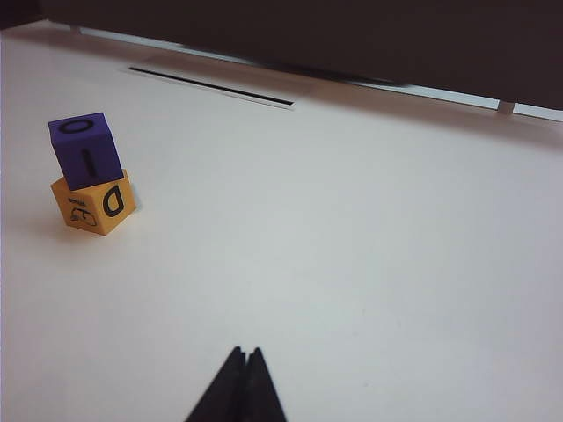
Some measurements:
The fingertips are 18 cm off the work surface.
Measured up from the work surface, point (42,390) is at 0 cm.
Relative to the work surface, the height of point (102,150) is 8 cm.
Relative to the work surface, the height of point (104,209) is 3 cm.
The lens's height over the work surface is 27 cm.
